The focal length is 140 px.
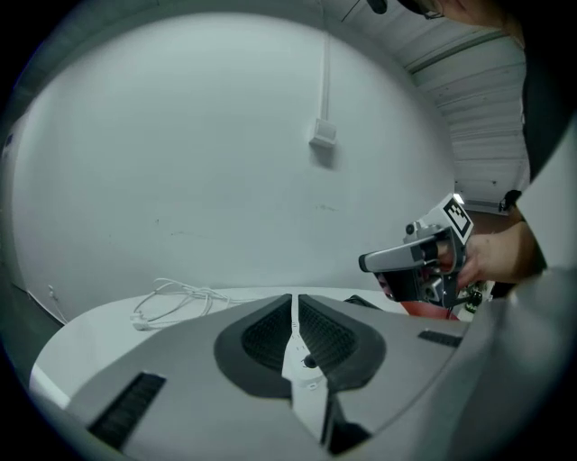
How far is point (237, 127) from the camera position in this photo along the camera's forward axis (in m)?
0.359

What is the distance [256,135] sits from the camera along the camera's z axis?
381mm

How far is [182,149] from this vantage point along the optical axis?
1.053 feet

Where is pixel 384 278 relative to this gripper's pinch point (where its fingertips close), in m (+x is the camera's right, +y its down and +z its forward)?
(0.130, 0.018, 0.059)

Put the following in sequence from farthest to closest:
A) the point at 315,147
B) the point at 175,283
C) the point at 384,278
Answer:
1. the point at 315,147
2. the point at 175,283
3. the point at 384,278

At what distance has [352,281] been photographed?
61.7 cm

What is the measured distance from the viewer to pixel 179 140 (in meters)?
0.311

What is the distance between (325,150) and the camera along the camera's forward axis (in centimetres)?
45.8

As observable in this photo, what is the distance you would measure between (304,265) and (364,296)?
0.888 feet

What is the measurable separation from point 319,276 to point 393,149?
77.2 cm

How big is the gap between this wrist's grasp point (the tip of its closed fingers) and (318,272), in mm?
461

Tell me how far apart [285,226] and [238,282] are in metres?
0.259

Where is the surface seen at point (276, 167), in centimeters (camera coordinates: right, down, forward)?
(-4.4, -20.5, 42.0)

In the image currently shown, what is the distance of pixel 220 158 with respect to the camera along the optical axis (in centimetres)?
36.4

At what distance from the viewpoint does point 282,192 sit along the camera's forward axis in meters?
0.441

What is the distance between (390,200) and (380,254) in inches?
25.61

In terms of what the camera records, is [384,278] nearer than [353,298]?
Yes

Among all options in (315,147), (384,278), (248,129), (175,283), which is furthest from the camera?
(315,147)

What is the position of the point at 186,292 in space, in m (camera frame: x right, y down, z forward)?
(-0.322, 0.195, 0.341)

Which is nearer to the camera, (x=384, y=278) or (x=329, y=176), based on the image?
(x=384, y=278)

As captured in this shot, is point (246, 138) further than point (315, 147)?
No

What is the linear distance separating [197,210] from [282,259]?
32.7 cm

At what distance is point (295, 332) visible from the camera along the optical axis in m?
0.260

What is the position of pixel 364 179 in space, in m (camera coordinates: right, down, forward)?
(0.328, -0.220, 0.534)

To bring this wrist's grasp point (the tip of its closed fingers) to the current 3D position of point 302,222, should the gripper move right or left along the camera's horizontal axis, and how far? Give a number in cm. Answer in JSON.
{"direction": "right", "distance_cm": 3.7}

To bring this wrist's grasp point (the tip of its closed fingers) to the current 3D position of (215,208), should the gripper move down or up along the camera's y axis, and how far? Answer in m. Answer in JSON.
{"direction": "up", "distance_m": 0.119}

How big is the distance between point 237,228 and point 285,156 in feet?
0.935
